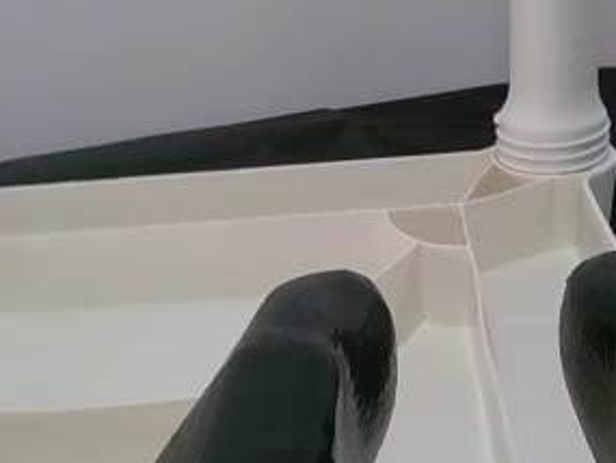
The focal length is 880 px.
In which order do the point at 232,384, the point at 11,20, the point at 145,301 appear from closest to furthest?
the point at 232,384
the point at 145,301
the point at 11,20

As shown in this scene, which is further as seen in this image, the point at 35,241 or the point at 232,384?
the point at 35,241

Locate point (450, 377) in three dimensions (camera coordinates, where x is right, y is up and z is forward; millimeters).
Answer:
(46, -47, 277)

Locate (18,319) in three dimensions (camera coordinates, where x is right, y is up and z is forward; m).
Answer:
(-0.114, -0.035, 0.361)

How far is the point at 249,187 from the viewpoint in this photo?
1.247ft

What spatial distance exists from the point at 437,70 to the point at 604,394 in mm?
481

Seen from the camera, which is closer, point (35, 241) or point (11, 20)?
point (35, 241)

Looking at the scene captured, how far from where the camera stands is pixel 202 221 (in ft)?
1.247

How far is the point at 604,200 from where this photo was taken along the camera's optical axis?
36.5 centimetres

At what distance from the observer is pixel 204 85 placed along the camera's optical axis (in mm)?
528

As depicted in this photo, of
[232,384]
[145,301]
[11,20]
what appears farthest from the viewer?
[11,20]

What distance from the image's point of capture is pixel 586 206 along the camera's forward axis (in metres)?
0.342

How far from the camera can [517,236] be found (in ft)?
1.136

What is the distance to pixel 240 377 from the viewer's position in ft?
0.238

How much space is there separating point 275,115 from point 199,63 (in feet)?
0.181

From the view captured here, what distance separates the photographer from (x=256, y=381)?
71 mm

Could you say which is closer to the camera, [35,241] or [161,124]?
[35,241]

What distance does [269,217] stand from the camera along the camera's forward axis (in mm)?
368

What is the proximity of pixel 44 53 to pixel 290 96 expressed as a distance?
14.1 centimetres

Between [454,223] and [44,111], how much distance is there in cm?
27.8

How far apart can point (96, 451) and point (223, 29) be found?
1.032 ft

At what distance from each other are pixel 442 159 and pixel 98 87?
23.4cm

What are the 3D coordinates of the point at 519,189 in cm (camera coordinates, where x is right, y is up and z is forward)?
(8.6, 1.7, 34.8)
